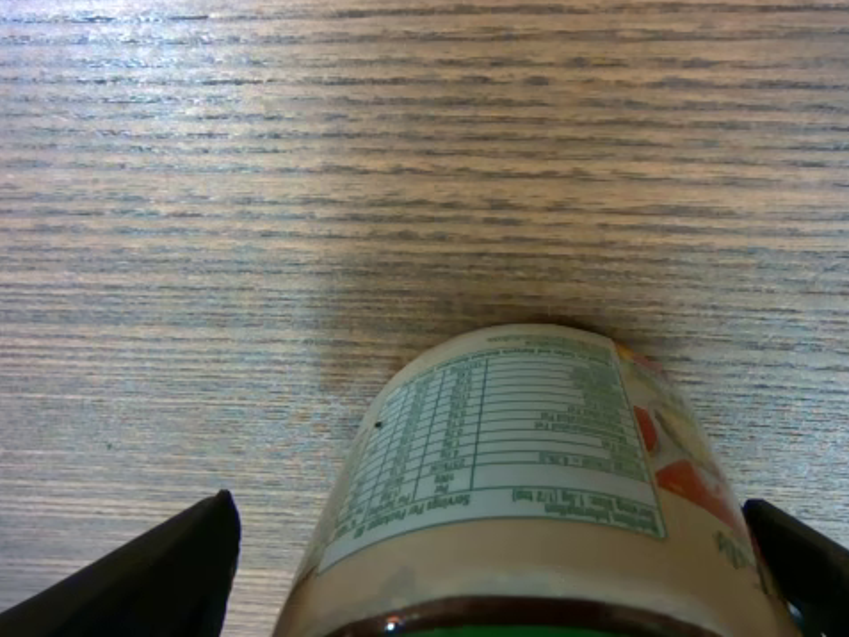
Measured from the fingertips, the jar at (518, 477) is 3.1 cm away.
